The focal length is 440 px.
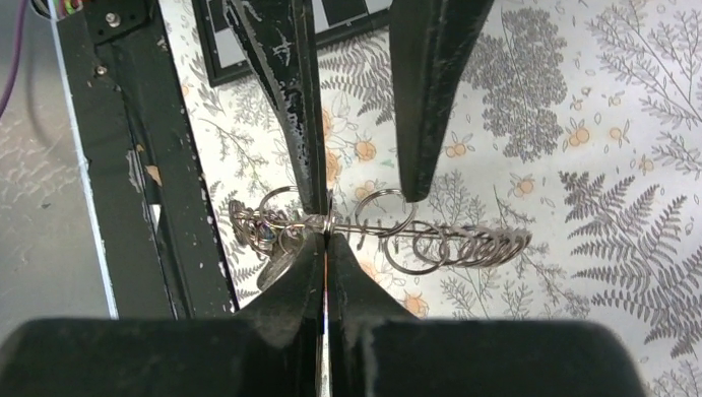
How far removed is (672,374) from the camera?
0.34 m

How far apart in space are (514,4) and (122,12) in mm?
386

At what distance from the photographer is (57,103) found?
0.45 m

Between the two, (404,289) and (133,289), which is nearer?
(404,289)

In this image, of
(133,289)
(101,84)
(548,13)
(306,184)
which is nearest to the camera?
(306,184)

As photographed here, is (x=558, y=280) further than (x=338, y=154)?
No

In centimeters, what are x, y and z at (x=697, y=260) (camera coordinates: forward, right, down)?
(33.9, 25.8, 4.6)

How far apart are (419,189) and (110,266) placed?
396 millimetres

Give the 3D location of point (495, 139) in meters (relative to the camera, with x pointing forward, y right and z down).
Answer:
(0.372, 0.120, -0.049)

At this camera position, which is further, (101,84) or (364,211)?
(101,84)

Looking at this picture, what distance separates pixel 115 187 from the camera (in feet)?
1.41

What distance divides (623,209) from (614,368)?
1.220 feet

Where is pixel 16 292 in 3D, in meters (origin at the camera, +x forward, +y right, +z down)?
(0.442, -0.351, 0.099)

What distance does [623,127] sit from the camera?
355 mm

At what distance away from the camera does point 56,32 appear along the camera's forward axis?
0.46 m

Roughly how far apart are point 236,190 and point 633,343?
348 mm

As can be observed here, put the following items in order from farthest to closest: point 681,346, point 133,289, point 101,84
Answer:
point 101,84
point 133,289
point 681,346

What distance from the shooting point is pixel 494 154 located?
371 mm

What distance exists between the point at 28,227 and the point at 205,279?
21.4cm

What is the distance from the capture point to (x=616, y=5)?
36.4 centimetres

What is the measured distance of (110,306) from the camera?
420mm

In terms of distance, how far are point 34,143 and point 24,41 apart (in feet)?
0.40

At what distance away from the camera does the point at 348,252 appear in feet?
0.40
